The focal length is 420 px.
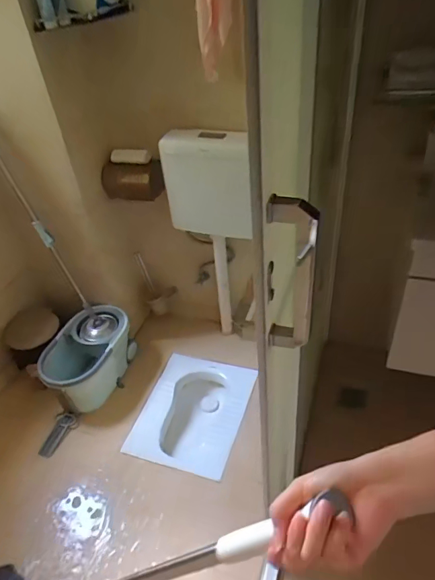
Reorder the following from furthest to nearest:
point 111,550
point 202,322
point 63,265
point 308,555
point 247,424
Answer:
point 202,322
point 63,265
point 247,424
point 111,550
point 308,555

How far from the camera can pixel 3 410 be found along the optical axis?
1633mm

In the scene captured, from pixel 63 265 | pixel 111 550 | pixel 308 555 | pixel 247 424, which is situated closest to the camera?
pixel 308 555

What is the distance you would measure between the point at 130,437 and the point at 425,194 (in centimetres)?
125.8

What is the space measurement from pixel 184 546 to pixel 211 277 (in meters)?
0.997

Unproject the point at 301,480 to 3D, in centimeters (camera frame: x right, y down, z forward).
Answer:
(7.6, 17.3, 37.9)

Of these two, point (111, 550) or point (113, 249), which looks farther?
point (113, 249)

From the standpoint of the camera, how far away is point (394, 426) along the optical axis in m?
1.694

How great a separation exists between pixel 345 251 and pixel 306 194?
30.1 centimetres

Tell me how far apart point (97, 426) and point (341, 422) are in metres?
0.996

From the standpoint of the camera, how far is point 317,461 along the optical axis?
5.500ft

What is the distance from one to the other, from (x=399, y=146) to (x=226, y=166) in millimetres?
524

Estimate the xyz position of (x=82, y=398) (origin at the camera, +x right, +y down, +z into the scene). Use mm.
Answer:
(-557, 448, 1701)

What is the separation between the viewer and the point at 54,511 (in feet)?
4.515

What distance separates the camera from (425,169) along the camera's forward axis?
112.7 cm

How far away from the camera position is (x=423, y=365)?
1.185m

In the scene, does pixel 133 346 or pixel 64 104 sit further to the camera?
pixel 133 346

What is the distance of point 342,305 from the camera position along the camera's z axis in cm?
155.3

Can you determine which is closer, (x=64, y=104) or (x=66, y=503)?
(x=66, y=503)

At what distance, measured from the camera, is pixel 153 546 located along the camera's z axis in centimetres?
129.2

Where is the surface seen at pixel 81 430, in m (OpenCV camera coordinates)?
(-0.545, 0.563, 1.645)

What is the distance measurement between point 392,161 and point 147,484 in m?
1.276

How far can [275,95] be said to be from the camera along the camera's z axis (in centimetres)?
80.6
